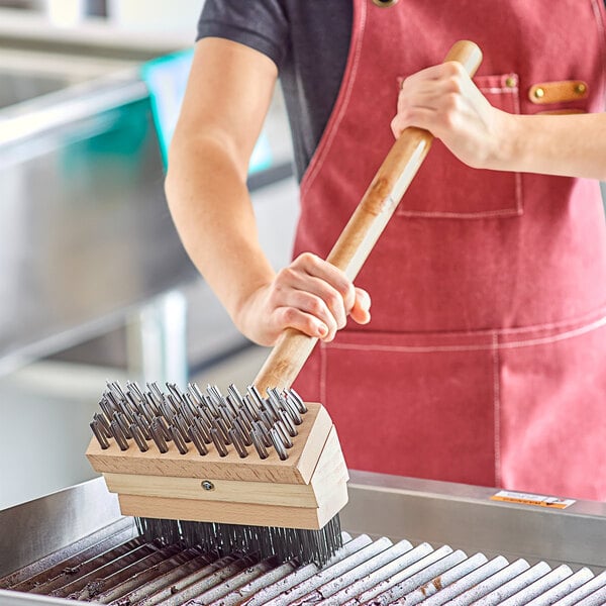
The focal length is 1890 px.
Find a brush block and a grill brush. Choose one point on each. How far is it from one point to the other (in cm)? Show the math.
Brush block: at (233, 480), depth ≈ 161.6 cm
Grill brush: at (253, 432), depth ≈ 159.7 cm
Gap across the image ≈ 4.5 cm
Depth gap = 161.6 - 159.7 = 1.9 cm
Straight-line distance = sqrt(gap across the image^2 + depth gap^2) = sqrt(4.5^2 + 1.9^2) = 4.9 cm
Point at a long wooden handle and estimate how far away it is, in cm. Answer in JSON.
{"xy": [364, 228], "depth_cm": 184.7}
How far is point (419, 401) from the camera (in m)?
2.131
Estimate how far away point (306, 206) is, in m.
2.184
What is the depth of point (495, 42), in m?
2.078
